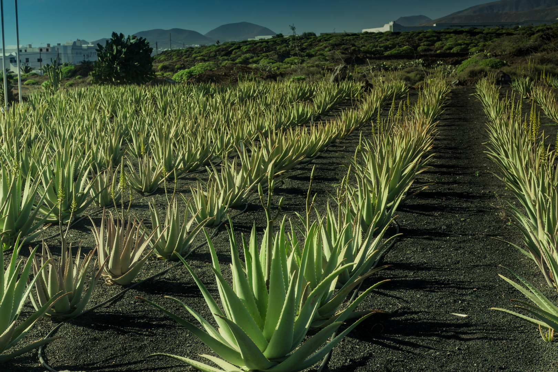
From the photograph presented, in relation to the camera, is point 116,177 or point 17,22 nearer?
point 116,177

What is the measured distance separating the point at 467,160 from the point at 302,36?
50.9 m

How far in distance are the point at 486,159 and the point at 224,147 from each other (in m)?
3.40

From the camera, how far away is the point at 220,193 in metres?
3.10

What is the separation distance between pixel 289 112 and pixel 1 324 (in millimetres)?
5825

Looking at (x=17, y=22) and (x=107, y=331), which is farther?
(x=17, y=22)

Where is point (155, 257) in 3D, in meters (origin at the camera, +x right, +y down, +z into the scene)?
(-0.80, 0.47, 2.60)

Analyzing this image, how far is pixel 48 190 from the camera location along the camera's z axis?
3.11 meters

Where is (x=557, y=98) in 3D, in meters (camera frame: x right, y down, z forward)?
(5.94, -1.86, 8.50)

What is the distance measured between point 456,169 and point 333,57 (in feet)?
95.0

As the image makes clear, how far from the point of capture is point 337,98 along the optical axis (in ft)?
33.4

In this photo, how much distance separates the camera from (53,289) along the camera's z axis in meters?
1.82

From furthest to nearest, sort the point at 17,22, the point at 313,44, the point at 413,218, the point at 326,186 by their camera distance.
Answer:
the point at 313,44, the point at 17,22, the point at 326,186, the point at 413,218

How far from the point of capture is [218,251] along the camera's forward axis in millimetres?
2699

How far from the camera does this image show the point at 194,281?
2.30 m

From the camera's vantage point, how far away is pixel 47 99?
9062 mm

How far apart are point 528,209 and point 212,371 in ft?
7.69

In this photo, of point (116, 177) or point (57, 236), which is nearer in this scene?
point (57, 236)

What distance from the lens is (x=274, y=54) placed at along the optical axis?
3784 cm

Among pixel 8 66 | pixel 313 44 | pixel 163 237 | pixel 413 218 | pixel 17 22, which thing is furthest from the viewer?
pixel 8 66

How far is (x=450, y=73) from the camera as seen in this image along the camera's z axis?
1830 cm

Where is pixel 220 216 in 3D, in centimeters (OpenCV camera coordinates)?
(-46, 24, 315)

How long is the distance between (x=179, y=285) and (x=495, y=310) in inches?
65.8
